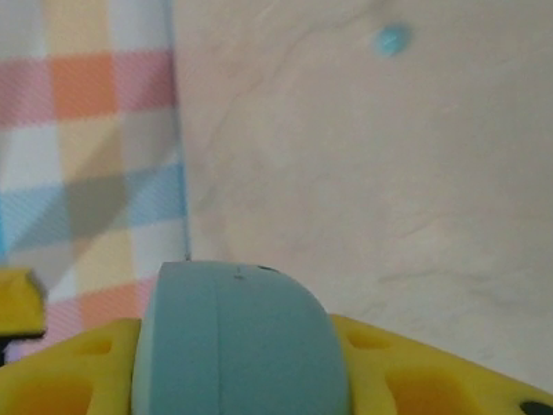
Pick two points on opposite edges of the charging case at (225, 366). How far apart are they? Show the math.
True size ≈ 2.7 cm
Endpoints: (135, 366), (345, 366)
Apparent size = 345 - 135 = 210 px
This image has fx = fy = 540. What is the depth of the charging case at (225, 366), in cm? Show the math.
Depth = focal length × true size / apparent size = 540 × 2.7 / 210 = 6.9 cm
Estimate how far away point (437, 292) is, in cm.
34.3
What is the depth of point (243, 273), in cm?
8.8
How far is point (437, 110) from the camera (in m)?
0.322
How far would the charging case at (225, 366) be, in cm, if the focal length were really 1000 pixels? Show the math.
Depth = focal length × true size / apparent size = 1000 × 2.7 / 210 = 12.9 cm
